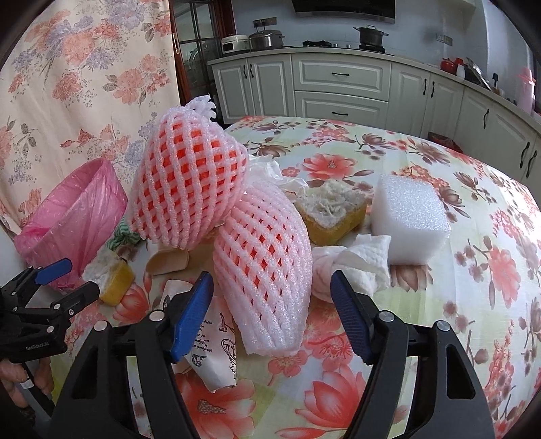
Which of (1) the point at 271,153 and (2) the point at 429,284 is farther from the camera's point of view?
(1) the point at 271,153

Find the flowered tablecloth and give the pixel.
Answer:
[473,209]

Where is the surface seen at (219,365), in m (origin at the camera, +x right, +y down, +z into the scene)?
(-0.030, 0.082, 0.097)

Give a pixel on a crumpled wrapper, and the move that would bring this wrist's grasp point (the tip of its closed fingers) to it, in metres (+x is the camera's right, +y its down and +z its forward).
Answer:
(210, 341), offset (-0.038, 0.034, -0.023)

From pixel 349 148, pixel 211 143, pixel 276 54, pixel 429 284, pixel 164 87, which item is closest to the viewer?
pixel 211 143

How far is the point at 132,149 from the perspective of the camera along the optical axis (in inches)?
18.96

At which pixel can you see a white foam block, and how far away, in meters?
(411, 218), 0.134 meters

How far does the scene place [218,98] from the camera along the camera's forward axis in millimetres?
1838

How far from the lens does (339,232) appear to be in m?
0.179

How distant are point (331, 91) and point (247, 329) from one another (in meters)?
1.646

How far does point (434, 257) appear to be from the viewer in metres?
0.161

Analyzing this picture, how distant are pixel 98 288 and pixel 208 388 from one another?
0.423 ft

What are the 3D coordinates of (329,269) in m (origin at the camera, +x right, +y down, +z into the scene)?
(0.039, 0.031, 0.134)

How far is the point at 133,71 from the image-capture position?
37.5cm

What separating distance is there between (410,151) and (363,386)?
1.183 feet

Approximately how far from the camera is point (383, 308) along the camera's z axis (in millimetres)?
141

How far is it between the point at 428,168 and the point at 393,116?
1.332 metres

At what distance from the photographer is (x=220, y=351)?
0.346 feet

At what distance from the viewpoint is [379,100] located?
1164mm

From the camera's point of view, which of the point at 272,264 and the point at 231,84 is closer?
the point at 272,264
